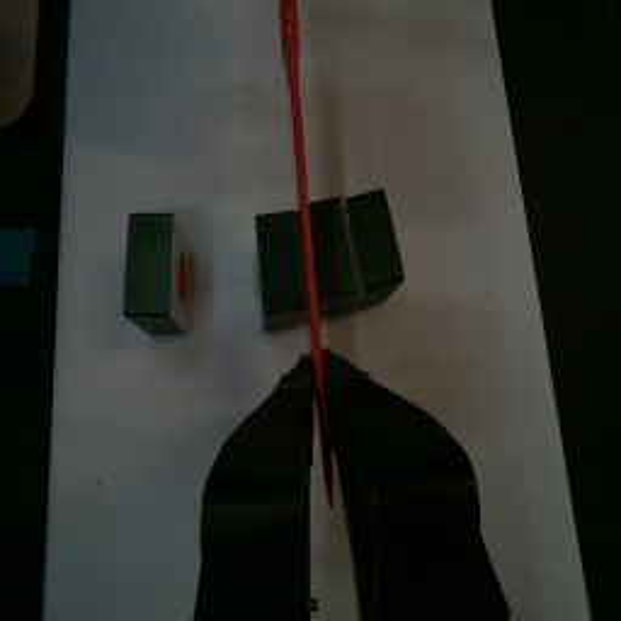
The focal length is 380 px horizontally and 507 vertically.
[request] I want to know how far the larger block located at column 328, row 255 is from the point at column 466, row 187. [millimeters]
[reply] 98 millimetres
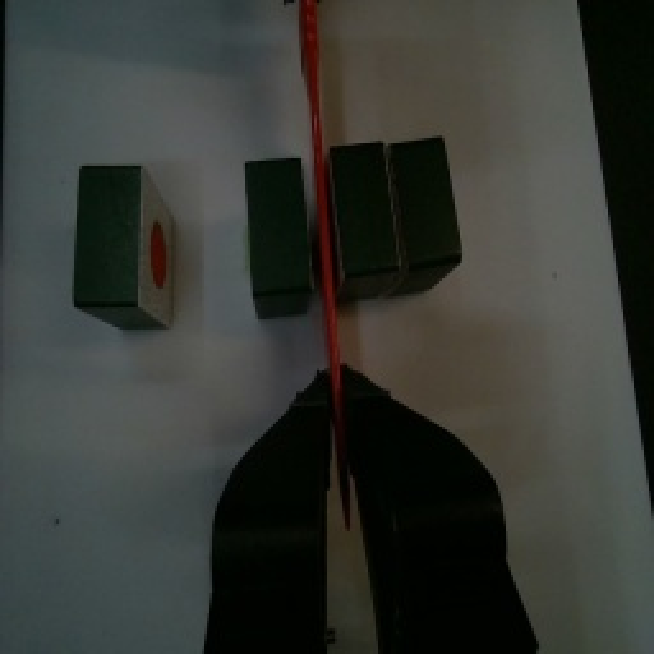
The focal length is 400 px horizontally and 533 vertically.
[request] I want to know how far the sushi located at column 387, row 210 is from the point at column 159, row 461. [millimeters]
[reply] 99 millimetres
